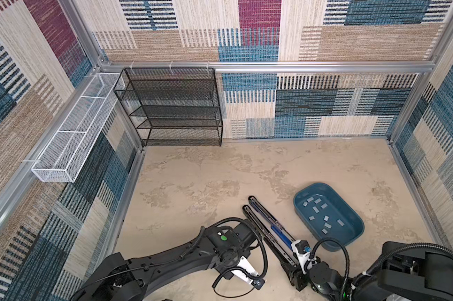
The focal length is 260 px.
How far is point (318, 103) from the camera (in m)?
1.134
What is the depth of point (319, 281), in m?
0.665
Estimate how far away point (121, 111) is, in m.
1.081
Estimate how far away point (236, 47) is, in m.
0.926
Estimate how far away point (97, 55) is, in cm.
91.5
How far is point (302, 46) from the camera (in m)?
0.930
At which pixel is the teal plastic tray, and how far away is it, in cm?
(325, 211), 99.3 cm
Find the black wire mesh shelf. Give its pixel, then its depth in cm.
(168, 106), 112.3 cm
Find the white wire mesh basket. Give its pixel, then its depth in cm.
(58, 161), 71.2 cm
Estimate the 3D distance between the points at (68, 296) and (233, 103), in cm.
87.1
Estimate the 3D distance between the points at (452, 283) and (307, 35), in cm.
80.2
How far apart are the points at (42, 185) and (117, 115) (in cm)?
46.8
